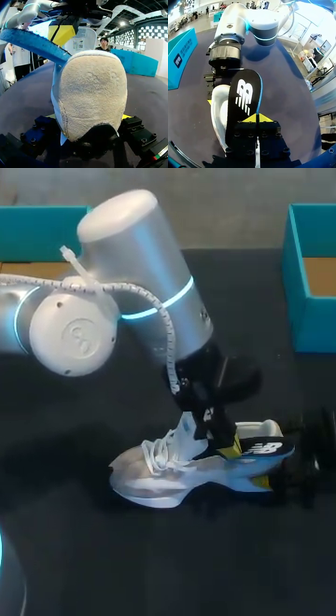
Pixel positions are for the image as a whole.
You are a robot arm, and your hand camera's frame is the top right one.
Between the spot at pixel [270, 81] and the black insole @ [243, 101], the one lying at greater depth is the spot at pixel [270, 81].
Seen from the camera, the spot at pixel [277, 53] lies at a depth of 40.1 centimetres.
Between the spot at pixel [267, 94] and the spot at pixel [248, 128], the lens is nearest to the spot at pixel [248, 128].
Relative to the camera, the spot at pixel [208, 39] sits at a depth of 40.1 centimetres.
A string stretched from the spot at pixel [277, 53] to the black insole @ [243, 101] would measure 39.2 centimetres.
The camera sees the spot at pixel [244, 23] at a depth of 17.3 centimetres.
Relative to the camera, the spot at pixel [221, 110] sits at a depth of 16.5 centimetres.
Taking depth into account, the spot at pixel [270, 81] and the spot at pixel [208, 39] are 51.7 centimetres apart.
